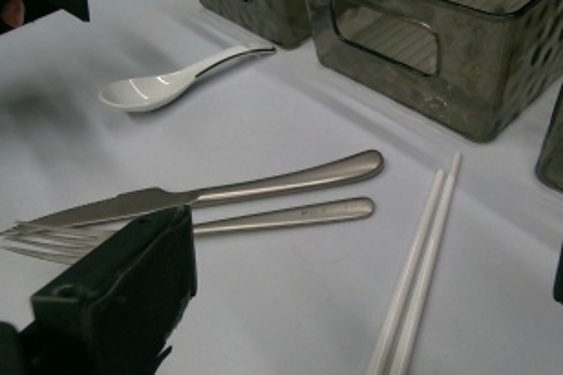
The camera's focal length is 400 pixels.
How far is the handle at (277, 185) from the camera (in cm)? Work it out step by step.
Physical size: about 11.3 cm
Opposite edges: (192, 205), (383, 161)
Apparent size = sqrt((383 - 192)^2 + (205 - 161)^2) = 196 px
Distance = focal length * physical size / apparent size = 400 * 11.3 / 196 = 23.1 cm
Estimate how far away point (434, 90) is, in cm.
22.6
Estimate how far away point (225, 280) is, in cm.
19.8
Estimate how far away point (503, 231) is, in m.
0.189
